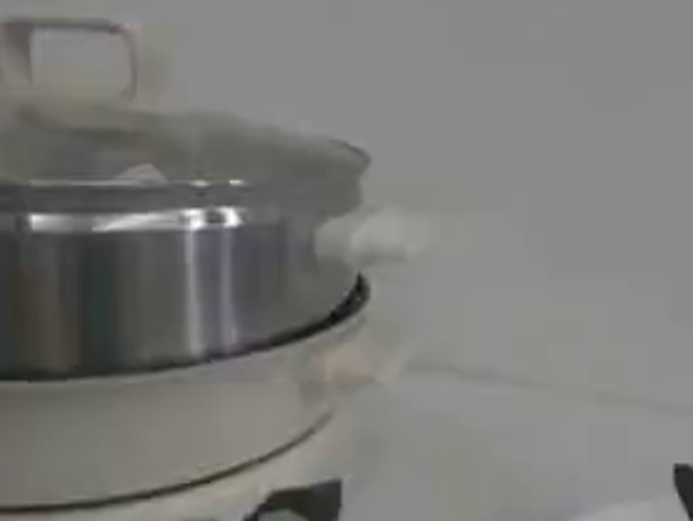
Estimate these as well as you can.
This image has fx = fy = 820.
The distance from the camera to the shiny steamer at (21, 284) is 31.7 centimetres.
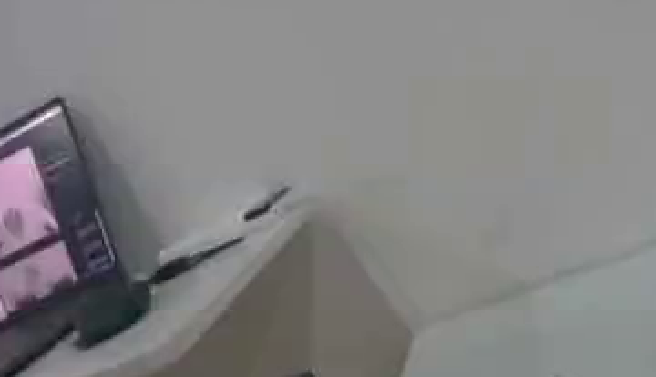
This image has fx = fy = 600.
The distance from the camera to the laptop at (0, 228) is 84.1 centimetres.
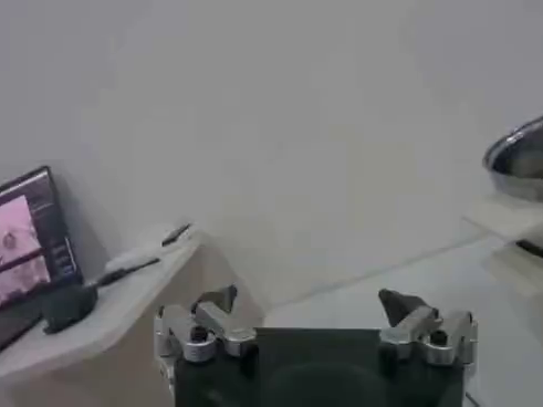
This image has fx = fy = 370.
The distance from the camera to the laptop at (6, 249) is 76.6 centimetres.
